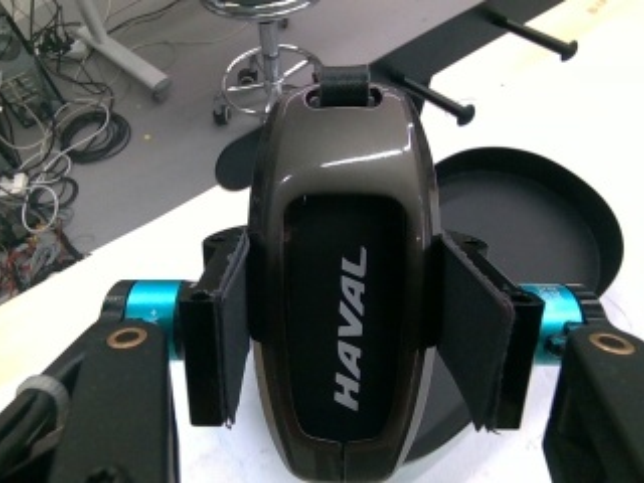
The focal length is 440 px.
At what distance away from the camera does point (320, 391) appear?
0.086 metres

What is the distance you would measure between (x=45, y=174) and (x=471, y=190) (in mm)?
1338

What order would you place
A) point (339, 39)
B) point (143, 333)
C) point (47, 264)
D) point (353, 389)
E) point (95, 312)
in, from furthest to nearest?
1. point (339, 39)
2. point (47, 264)
3. point (95, 312)
4. point (353, 389)
5. point (143, 333)

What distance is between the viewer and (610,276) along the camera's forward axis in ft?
1.068

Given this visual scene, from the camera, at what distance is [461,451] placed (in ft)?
0.907

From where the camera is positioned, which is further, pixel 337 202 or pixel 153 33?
pixel 153 33

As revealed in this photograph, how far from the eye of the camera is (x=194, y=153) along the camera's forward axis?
133.5 cm

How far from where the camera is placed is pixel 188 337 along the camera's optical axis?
0.223ft

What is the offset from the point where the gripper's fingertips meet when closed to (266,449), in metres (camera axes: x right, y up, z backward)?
(-0.039, -0.126, -0.164)

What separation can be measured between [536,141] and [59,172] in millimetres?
1340

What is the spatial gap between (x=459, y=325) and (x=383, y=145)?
0.115 feet

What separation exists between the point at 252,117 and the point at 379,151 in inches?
55.62

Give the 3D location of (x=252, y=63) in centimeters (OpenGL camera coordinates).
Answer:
(-23.7, 60.6, -147.2)

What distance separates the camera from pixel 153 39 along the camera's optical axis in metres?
1.671

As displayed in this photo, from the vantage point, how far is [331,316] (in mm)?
84

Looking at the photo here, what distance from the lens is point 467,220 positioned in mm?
370

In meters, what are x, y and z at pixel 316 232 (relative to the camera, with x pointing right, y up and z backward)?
(-0.001, 0.002, -0.082)

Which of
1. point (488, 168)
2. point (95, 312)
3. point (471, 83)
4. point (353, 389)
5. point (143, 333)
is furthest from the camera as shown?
point (471, 83)

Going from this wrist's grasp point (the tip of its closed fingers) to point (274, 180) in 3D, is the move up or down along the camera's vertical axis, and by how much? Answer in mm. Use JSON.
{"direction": "up", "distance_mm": 19}

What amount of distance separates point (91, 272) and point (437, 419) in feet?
0.991

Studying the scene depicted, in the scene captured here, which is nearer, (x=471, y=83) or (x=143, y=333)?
(x=143, y=333)

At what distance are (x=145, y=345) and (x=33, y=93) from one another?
1626 millimetres

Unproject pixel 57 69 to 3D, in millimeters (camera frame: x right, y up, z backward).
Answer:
(-984, 640, -1562)

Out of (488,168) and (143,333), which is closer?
(143,333)

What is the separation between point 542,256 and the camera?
35.0 cm

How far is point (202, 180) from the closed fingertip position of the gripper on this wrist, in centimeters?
123.4

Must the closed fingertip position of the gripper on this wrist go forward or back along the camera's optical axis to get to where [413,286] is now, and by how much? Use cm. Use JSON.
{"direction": "back", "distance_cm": 3.1}
